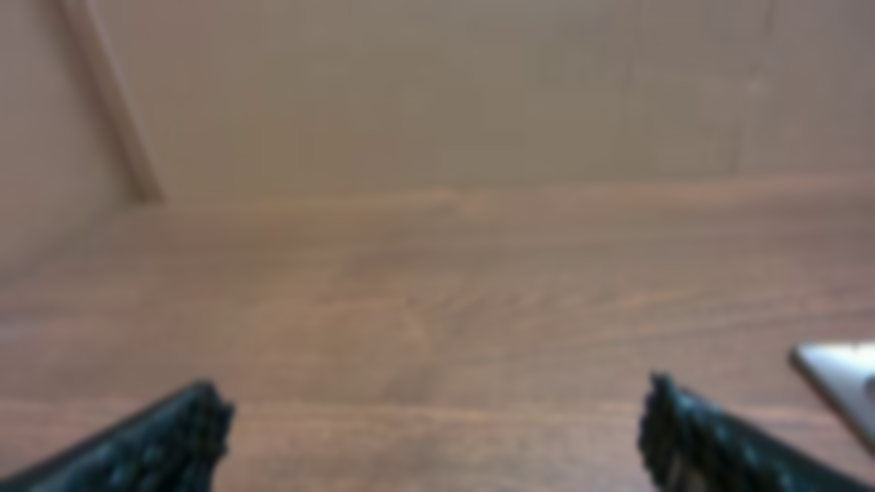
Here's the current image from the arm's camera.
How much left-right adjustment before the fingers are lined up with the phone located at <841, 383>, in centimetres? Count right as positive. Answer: 25.5
